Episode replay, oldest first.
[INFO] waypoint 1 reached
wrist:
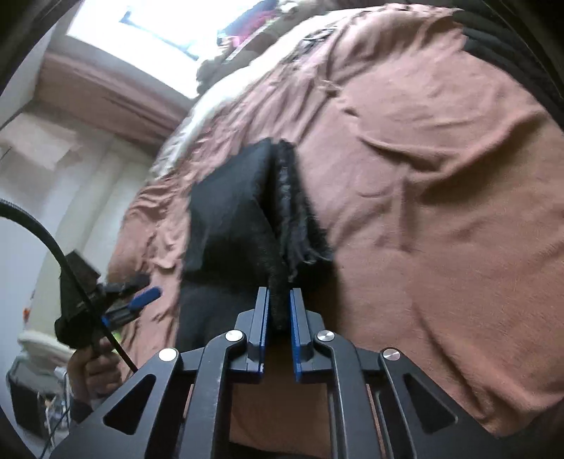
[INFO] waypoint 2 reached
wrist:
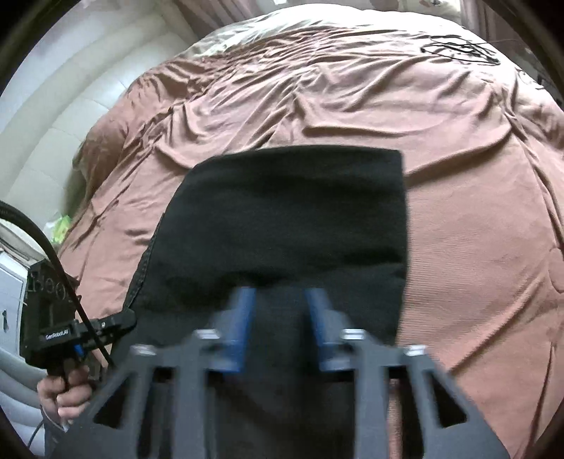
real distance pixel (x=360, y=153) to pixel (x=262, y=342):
15.3 centimetres.
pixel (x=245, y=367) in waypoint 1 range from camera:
6.6 centimetres.
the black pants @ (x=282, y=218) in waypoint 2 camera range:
16.5 centimetres.
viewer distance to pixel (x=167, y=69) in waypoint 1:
128.0 centimetres.
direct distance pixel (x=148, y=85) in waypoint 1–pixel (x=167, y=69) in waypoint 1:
33.4 centimetres.
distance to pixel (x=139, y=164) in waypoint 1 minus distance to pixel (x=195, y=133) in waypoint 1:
72.7 centimetres.
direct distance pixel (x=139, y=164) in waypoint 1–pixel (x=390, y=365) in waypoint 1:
206.0 centimetres.
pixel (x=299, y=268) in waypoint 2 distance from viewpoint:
13.9 centimetres.
